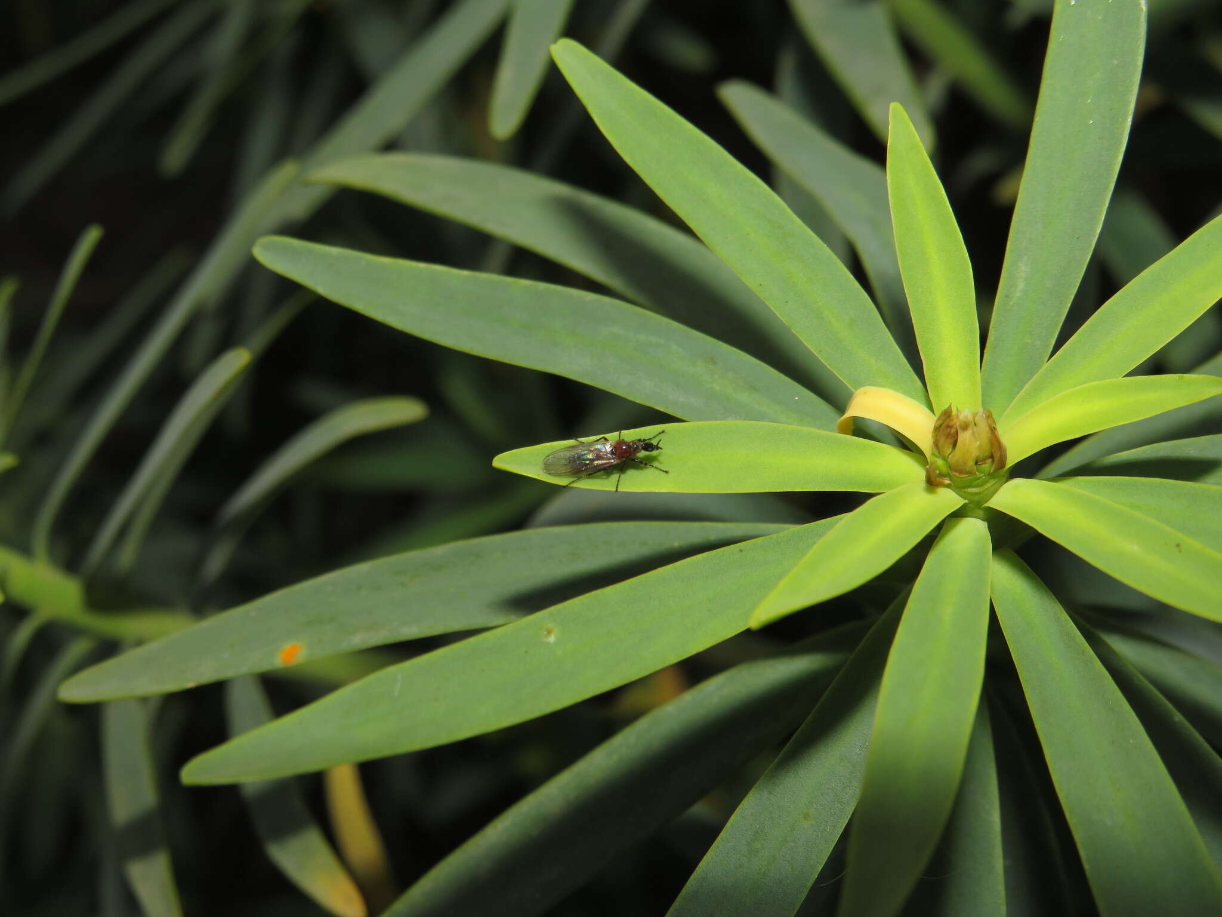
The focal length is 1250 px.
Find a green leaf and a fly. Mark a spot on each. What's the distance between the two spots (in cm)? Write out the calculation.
Green leaf: at (388, 591), depth ≈ 9.1 cm
Fly: at (600, 456), depth ≈ 10.8 cm
Gap in the image plane ≈ 1.8 cm
Depth gap = 10.8 - 9.1 = 1.7 cm
Distance = √(gap in the image plane² + depth gap²) = √(1.8² + 1.7²) = 2.5 cm
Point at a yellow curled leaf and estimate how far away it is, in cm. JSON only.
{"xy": [889, 415], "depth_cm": 7.9}
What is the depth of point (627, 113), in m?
0.09
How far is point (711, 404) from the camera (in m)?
0.09
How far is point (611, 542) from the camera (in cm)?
9.4
